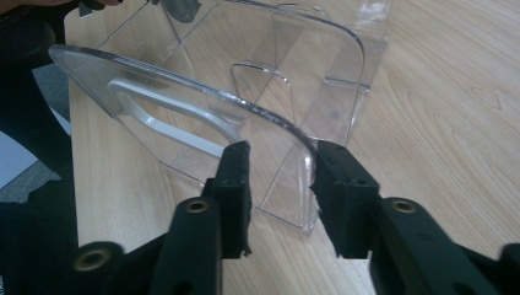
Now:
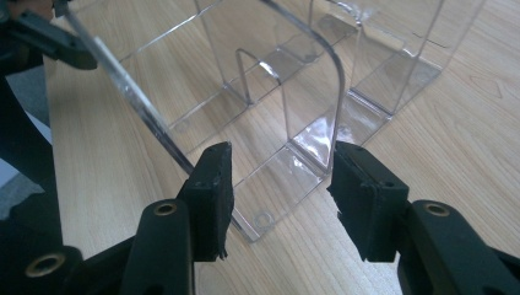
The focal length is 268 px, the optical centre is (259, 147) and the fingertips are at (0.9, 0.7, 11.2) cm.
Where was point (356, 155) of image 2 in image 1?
[335, 154]
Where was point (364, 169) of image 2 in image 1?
[341, 167]
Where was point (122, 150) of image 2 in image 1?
[134, 143]
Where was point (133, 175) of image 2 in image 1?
[143, 166]
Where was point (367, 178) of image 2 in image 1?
[341, 176]
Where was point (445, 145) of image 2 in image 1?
[441, 152]
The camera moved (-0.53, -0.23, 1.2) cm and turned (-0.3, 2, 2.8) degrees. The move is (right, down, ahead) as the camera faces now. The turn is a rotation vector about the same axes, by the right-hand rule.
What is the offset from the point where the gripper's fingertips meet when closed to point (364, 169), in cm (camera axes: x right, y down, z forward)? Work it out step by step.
In image 1: (341, 167)
Lens distortion: small
Corrected for the turn = (341, 167) rotated by (0.3, -2, -2.8) degrees = (332, 162)
Parallax in x = 332 − 364 = -32 px
Pixels from centre = 332 − 259 = 73 px
Depth = (focal length × move right − pixels from centre × move ahead) / parallax = (268 × (-0.53) − 73 × 1.2) / (-32) = (-142.04 − 87.6) / (-32) = -229.64 / (-32) = 7.2 cm
Right of the camera = (x − centre x) × depth / focal length = (364 − 259) × 7.2 / 268 = 2.8 cm
Down from the camera = (y − centre y) × depth / focal length = (169 − 147) × 7.2 / 268 = 0.6 cm
From the fingertips = (right, down, depth) − fingertips = (2.8, 0.6, 7.2) − (0.9, 0.7, 11.2) = (1.9, -0.1, -4.0) cm
Between the fingers? maybe
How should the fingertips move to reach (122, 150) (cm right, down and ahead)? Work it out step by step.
In image 1: (134, 143)
Lens distortion: small
Corrected for the turn = (134, 143) rotated by (0.3, -2, -2.8) degrees = (122, 148)
Parallax in y = 148 − 150 = -2 px, too small to triangulate
Estimated depth ≈ 25.8 cm
Right of the camera ≈ -13.4 cm
Down from the camera ≈ 0.3 cm
From the fingertips = (right, down, depth) − fingertips = (-13.4, 0.3, 25.8) − (0.9, 0.7, 11.2) = (-14.3, -0.4, 14.6) cm
Between the fingers? no
